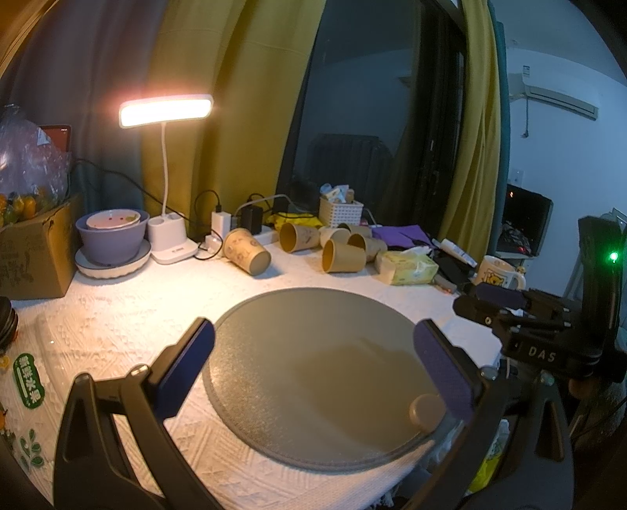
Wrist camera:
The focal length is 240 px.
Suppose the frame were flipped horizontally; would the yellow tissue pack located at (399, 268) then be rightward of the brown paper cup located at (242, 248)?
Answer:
No
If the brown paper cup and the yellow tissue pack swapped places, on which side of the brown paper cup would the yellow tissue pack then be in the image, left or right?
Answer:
Left
